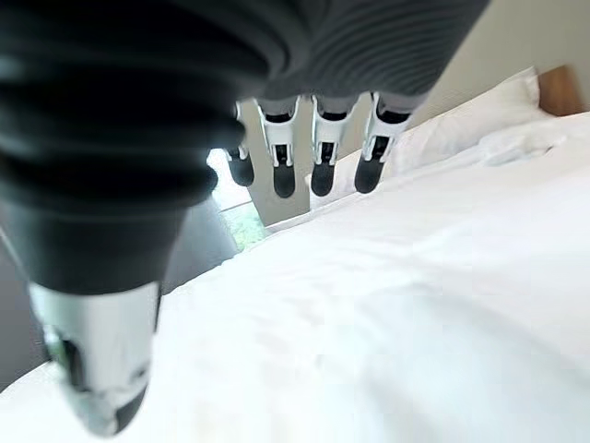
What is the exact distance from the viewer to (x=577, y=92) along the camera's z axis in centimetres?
75.1

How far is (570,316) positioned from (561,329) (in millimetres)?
10

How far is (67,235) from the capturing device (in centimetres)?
5.3

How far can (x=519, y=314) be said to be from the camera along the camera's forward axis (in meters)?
0.14

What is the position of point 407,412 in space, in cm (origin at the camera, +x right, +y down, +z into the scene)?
(5.3, 7.4, 12.3)

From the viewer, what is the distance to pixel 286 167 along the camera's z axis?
17.9 cm

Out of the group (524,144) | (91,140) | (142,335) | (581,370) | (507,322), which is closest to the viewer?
(91,140)

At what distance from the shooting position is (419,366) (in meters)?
0.14

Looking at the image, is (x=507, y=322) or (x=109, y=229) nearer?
(x=109, y=229)

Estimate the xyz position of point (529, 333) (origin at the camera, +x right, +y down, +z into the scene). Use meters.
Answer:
(0.112, 0.044, 0.131)

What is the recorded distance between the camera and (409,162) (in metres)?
0.88

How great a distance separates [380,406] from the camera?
131 mm

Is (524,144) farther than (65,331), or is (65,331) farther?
(524,144)

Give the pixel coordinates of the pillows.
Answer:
(470, 115)

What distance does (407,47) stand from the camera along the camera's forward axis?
0.07m

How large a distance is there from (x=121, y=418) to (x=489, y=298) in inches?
7.24

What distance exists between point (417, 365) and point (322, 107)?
5.25 inches

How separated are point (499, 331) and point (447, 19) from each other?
0.14 metres
